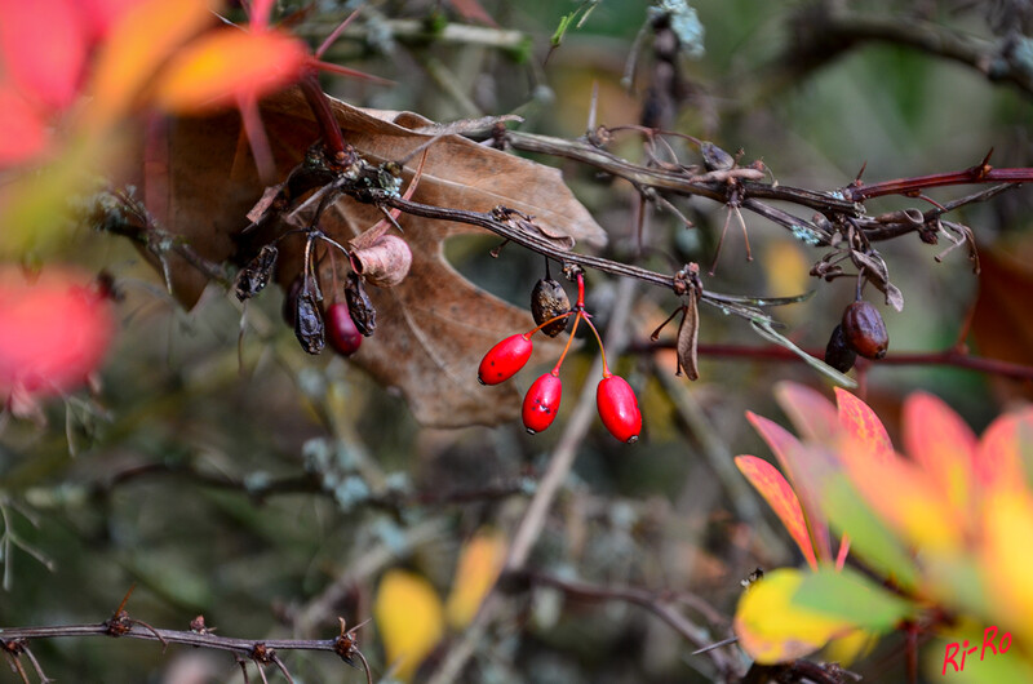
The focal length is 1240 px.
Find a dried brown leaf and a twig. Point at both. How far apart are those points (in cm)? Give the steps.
Dried brown leaf: at (431, 288), depth ≈ 25.6 cm
Twig: at (635, 599), depth ≈ 30.5 cm
Offset across the image ≈ 8.8 cm
Depth offset = 30.5 - 25.6 = 4.9 cm
Straight-line distance = √(offset across the image² + depth offset²) = √(8.8² + 4.9²) = 10.1 cm
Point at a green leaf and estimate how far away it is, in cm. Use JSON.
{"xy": [851, 599], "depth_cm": 17.4}
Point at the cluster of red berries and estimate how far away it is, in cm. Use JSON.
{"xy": [552, 385], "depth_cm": 23.1}
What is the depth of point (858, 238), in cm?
22.1
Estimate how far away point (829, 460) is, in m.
0.19
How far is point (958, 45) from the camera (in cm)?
35.9
